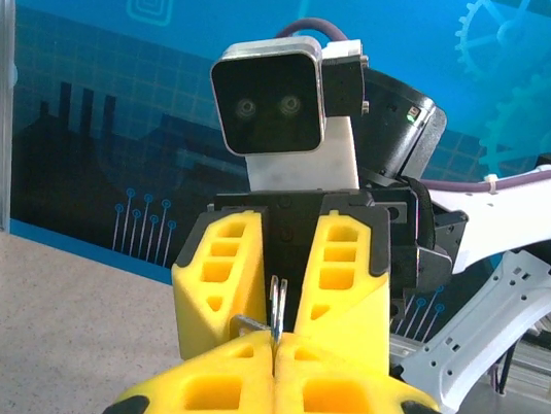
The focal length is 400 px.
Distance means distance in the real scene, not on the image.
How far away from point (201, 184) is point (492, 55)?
521 millimetres

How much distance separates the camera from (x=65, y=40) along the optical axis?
0.68m

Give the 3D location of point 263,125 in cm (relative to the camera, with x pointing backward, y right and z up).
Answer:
(-16.5, -0.5, 3.4)

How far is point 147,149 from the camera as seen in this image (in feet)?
2.40

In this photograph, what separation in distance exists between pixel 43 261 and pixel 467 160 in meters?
0.76

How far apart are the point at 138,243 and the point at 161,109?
0.28 m

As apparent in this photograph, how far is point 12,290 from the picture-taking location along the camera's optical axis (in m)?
0.62

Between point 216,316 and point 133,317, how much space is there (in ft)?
1.93

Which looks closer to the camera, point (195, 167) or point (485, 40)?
point (485, 40)

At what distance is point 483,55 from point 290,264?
0.59 meters

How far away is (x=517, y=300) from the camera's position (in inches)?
16.14

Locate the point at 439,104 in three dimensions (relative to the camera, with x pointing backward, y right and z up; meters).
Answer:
(-0.645, 0.262, 0.164)

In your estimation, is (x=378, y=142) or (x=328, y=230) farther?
(x=378, y=142)

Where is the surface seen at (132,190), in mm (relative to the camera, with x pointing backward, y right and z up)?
(-764, -275, 33)

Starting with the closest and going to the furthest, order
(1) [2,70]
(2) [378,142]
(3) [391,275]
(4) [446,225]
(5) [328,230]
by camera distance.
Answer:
(5) [328,230], (3) [391,275], (2) [378,142], (4) [446,225], (1) [2,70]

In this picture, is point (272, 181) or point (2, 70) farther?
point (2, 70)

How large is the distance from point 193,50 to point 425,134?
1.708ft

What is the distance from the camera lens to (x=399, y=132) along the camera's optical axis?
0.759 ft

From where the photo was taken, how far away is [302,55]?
147mm

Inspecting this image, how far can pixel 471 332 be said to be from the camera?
1.401 feet

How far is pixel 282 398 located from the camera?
63 mm

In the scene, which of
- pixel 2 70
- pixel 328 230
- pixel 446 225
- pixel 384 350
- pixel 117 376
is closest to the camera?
pixel 384 350

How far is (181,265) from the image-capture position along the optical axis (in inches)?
5.27
